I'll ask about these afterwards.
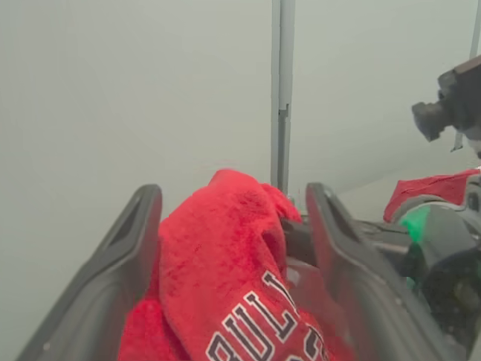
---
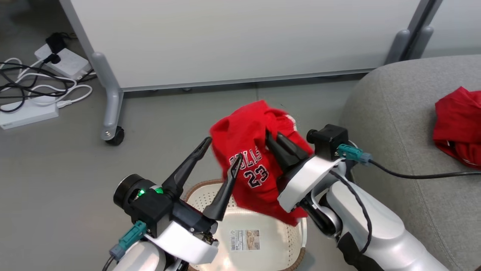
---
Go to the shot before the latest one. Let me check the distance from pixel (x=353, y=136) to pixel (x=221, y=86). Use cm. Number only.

50.8

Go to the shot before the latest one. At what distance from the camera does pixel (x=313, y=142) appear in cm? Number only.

102.0

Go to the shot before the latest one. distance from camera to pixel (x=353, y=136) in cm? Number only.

110.8

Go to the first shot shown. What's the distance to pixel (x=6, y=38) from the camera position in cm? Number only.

53.4

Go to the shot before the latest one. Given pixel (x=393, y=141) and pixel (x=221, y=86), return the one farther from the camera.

pixel (x=393, y=141)

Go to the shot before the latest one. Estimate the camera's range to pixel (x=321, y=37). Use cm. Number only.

92.5

